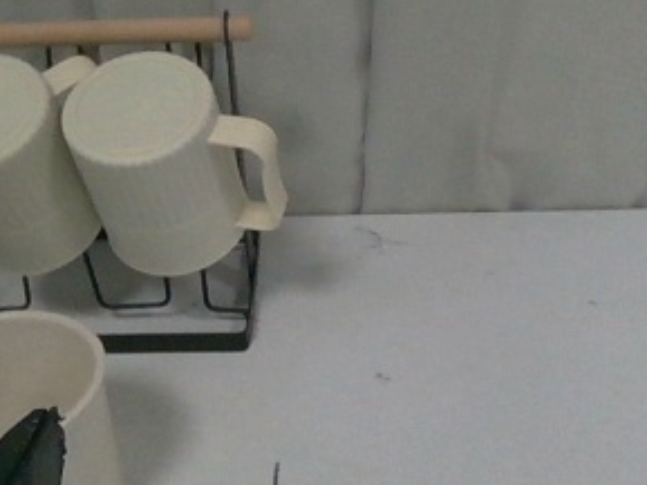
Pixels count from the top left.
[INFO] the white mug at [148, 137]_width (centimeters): 9
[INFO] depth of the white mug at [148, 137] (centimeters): 42
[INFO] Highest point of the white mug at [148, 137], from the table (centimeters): 17
